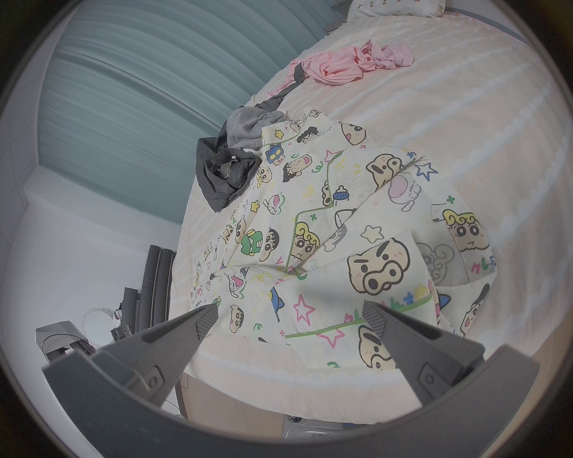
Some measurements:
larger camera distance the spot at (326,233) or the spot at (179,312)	the spot at (179,312)
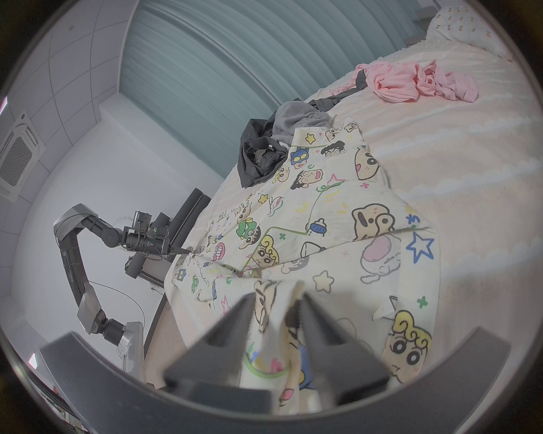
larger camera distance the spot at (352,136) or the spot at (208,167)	the spot at (208,167)
